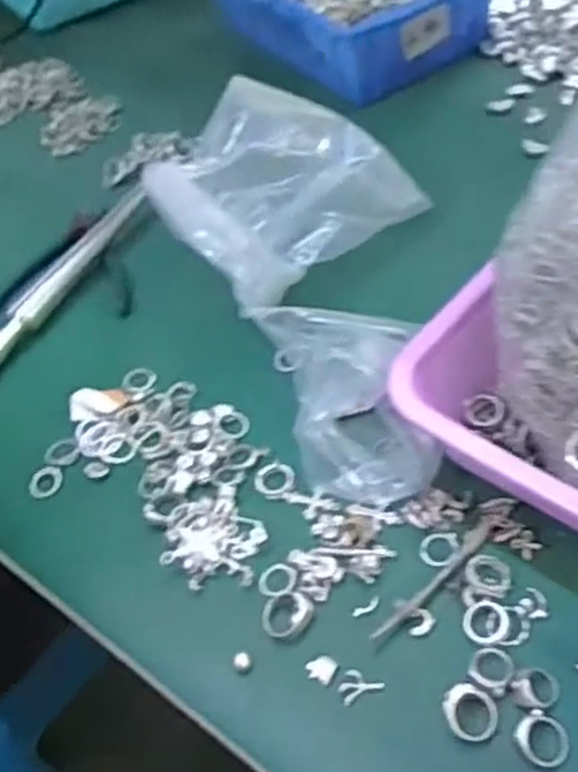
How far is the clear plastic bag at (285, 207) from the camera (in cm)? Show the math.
Edge pixels: (231, 78), (373, 236)
Real span across the view ≈ 16.7 cm
Span in the image = √((373 − 231)² + (236 − 78)²) = 212 px
Focal length ≈ 790 px
Depth = focal length × real span / span in the image = 790 × 16.7 / 212 = 62.2 cm
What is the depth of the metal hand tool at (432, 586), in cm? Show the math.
Edge pixels: (494, 518), (375, 642)
Real span across the view ≈ 9.9 cm
Span in the image = √((494 − 375)² + (642 − 518)²) = 172 px
Depth = focal length × real span / span in the image = 790 × 9.9 / 172 = 45.5 cm
